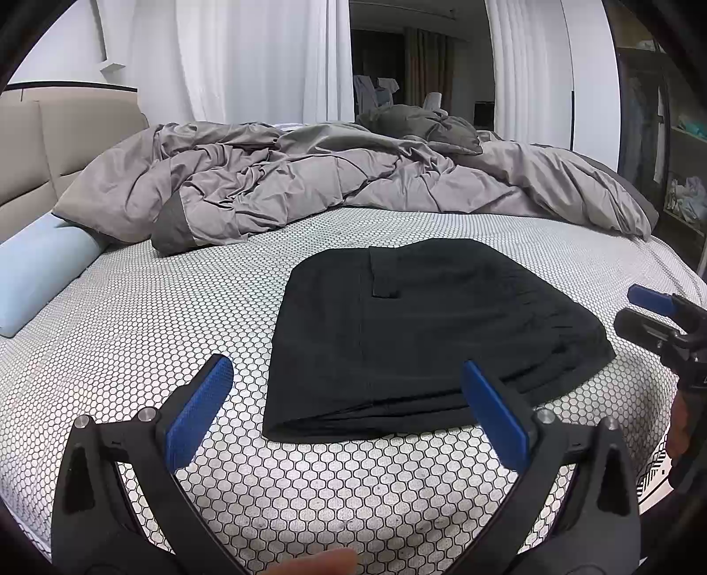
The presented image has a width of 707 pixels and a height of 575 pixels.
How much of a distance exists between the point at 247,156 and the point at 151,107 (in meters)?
1.895

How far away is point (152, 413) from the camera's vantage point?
0.067 meters

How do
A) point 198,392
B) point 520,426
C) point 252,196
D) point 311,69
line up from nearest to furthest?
1. point 520,426
2. point 198,392
3. point 252,196
4. point 311,69

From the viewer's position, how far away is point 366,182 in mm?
750

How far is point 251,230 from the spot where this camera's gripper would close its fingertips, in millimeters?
573

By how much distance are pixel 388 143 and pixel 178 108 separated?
2.039 meters

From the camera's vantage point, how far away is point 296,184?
27.63 inches

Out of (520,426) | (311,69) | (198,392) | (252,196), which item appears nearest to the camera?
(520,426)

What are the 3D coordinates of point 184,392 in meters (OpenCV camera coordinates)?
(-0.059, 0.040, 0.083)

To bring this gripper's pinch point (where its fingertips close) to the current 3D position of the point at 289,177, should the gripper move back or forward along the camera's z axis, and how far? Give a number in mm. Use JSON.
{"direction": "forward", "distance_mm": 597}

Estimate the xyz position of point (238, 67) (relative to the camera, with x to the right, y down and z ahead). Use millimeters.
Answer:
(-844, -1714, 1548)

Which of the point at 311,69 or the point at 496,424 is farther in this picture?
the point at 311,69

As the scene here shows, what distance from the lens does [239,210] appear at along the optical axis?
0.638 meters

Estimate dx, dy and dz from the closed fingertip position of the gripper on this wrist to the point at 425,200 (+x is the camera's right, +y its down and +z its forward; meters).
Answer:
(0.215, -0.261, 0.567)

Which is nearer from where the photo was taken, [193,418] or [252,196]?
[193,418]

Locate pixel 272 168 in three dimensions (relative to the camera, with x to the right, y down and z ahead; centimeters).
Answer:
(-22.6, -36.2, 78.4)

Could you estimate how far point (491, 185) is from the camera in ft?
2.276

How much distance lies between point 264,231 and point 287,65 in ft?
6.088

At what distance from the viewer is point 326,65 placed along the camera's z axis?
1614 mm

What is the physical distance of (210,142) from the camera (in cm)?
77.7

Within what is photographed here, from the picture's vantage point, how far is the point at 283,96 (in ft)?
5.811

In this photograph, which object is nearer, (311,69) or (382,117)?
(382,117)

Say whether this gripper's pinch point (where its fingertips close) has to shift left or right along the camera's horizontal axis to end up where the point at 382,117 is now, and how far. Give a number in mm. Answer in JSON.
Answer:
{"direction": "right", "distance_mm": 139}

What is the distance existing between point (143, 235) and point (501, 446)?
0.877 m

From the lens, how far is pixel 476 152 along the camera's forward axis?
74.4 cm

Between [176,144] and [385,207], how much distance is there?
741 millimetres

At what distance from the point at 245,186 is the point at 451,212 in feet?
1.925
